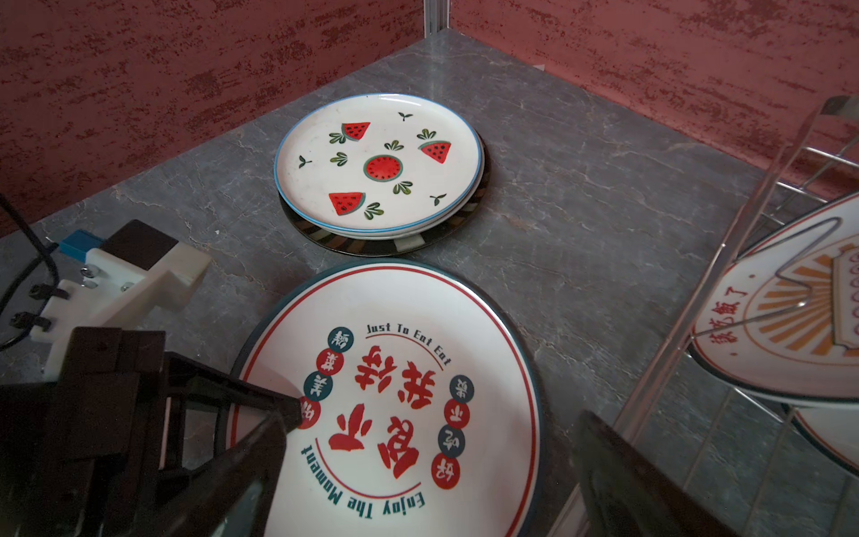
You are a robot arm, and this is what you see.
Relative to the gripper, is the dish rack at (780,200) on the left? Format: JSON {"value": false}
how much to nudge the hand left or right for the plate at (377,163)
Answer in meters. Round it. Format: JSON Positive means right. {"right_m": -0.05}
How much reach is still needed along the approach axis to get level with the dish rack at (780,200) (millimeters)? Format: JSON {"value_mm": 238}
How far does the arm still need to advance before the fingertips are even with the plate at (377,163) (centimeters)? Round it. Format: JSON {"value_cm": 27}
